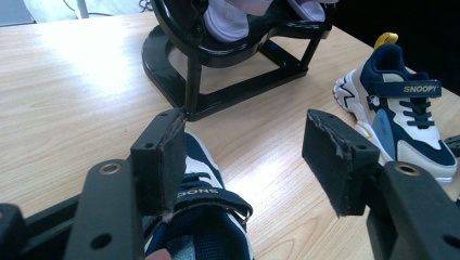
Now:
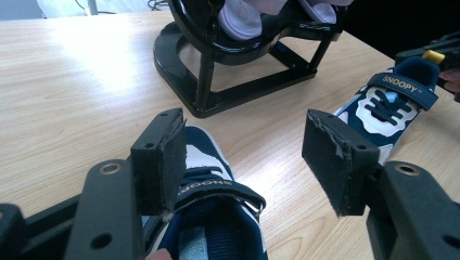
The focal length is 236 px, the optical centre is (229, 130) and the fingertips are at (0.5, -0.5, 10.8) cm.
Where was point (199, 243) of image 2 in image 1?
[187, 251]
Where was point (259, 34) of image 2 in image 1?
[246, 35]
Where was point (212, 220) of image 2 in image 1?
[200, 229]
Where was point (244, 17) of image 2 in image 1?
[230, 19]
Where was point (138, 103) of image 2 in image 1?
[127, 108]
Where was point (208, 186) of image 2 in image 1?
[194, 196]
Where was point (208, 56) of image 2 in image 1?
[195, 60]
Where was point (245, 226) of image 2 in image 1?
[232, 235]
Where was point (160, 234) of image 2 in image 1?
[147, 242]
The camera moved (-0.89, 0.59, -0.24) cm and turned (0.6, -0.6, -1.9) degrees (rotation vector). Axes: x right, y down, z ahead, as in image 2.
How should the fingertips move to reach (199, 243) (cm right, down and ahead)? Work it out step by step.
Same point in image 1: (187, 251)
Lens distortion: small
With the camera's turn undone = (187, 251) rotated by (-0.6, 0.6, 1.9) degrees = (185, 252)
Parallax in x = 185 − 199 = -14 px
Pixels from centre = 185 − 229 = -44 px
Depth = (focal length × move right − pixels from centre × move ahead) / parallax = (236 × (-0.89) − (-44) × (-0.24)) / (-14) = (-210.04 − 10.56) / (-14) = -220.6 / (-14) = 15.8 cm
Right of the camera = (x − centre x) × depth / focal length = (199 − 229) × 15.8 / 236 = -2.0 cm
Down from the camera = (y − centre y) × depth / focal length = (243 − 130) × 15.8 / 236 = 7.6 cm
Offset = (right, down, depth) − fingertips = (-2.0, 7.6, 15.8) − (0.5, -0.5, 10.8) = (-2.5, 8.1, 5.0) cm
Would closing now pinch that exact spot? no
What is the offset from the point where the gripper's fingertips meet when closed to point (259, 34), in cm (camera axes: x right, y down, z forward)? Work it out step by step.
Same point in image 1: (246, 35)
Lens distortion: small
With the camera's turn undone = (246, 35) rotated by (-0.6, 0.6, 1.9) degrees = (252, 38)
Parallax in x = 252 − 259 = -7 px, too small to triangulate
Estimated depth ≈ 27.0 cm
Right of the camera = (x − centre x) × depth / focal length = (259 − 229) × 27.0 / 236 = 3.4 cm
Down from the camera = (y − centre y) × depth / focal length = (34 − 130) × 27.0 / 236 = -11.0 cm
Offset = (right, down, depth) − fingertips = (3.4, -11.0, 27.0) − (0.5, -0.5, 10.8) = (2.9, -10.5, 16.2) cm
Would closing now pinch that exact spot? no
